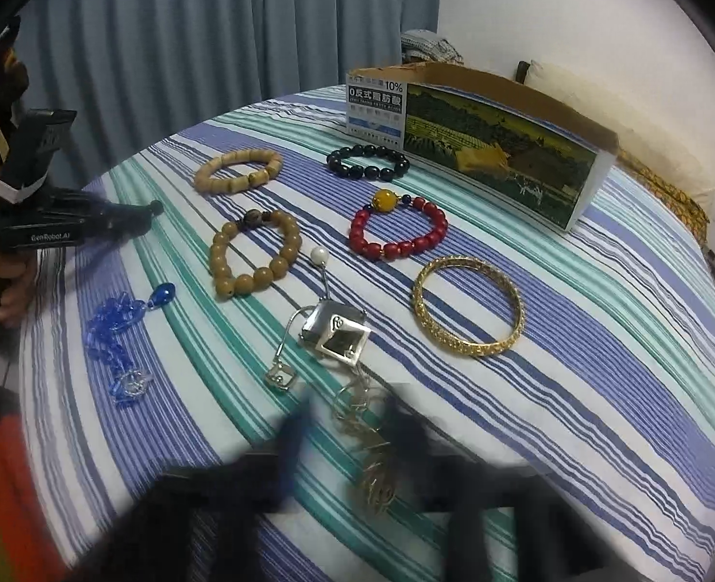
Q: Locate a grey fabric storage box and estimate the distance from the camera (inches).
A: no grey fabric storage box in this image
